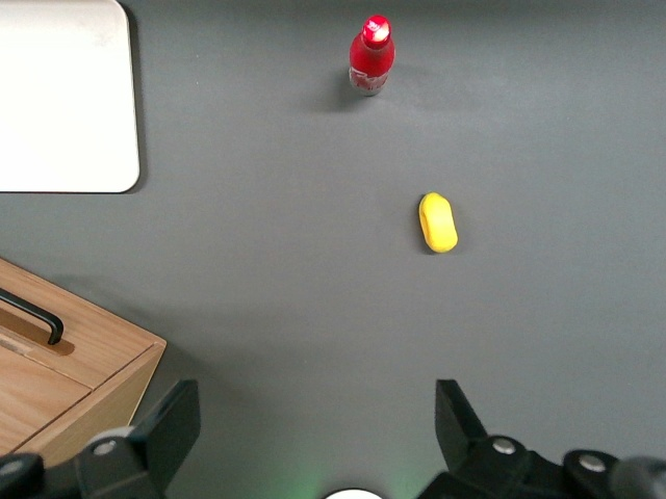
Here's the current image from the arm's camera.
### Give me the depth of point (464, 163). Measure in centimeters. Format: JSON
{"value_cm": 57.4}

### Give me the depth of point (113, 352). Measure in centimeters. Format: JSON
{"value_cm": 53.0}

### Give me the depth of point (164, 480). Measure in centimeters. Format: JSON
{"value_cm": 11.1}

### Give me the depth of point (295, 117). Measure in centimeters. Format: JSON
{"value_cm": 56.5}

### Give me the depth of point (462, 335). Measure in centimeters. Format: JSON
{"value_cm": 61.7}

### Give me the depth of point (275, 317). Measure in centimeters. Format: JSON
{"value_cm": 61.4}

